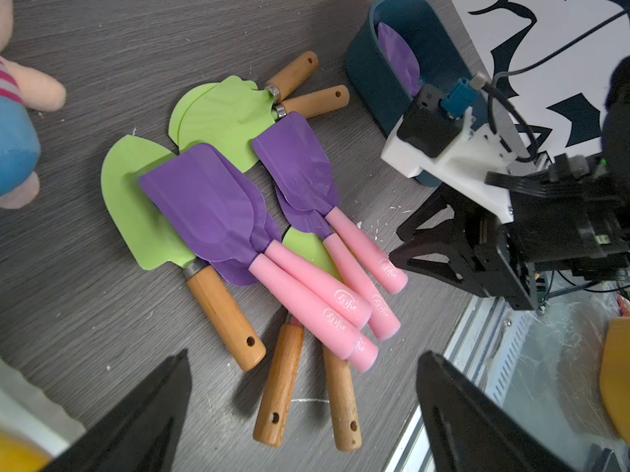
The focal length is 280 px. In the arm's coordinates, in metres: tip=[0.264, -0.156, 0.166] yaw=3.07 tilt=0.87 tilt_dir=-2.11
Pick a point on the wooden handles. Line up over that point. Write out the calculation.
Wooden handles: at (225, 319)
Where the gripper would land: (216, 333)
Offset right in the image ~ 0.005 m
Offset up in the image ~ 0.009 m
Image right, in the arm's axes = (cos(yaw), sin(yaw)) = (cos(3.07), sin(3.07)) = (-0.997, 0.072)
Image up, in the arm's axes = (-sin(yaw), cos(yaw)) = (-0.072, -0.997)
Move = offset right * image right + offset up * image up = 0.005 * (-0.997, 0.072) + 0.009 * (-0.072, -0.997) = (-0.006, -0.009) m
Goal = tip + move = (0.264, -0.156) + (-0.006, -0.009) = (0.258, -0.165) m
Distance to move = sqrt((-0.006)**2 + (-0.009)**2) = 0.011 m
Already lined up (within 0.02 m)? 0.011 < 0.02, so yes
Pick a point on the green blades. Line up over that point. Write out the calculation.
Green blades: at (135, 200)
Where the gripper would land: (216, 333)
Offset right in the image ~ -0.064 m
Offset up in the image ~ 0.088 m
Image right, in the arm's axes = (cos(yaw), sin(yaw)) = (cos(3.07), sin(3.07)) = (-0.997, 0.072)
Image up, in the arm's axes = (-sin(yaw), cos(yaw)) = (-0.072, -0.997)
Move = offset right * image right + offset up * image up = -0.064 * (-0.997, 0.072) + 0.088 * (-0.072, -0.997) = (0.057, -0.092) m
Goal = tip + move = (0.264, -0.156) + (0.057, -0.092) = (0.321, -0.248) m
Distance to move = sqrt(0.057**2 + (-0.092)**2) = 0.108 m
Already lined up (within 0.02 m)? 0.108 >= 0.02, so no
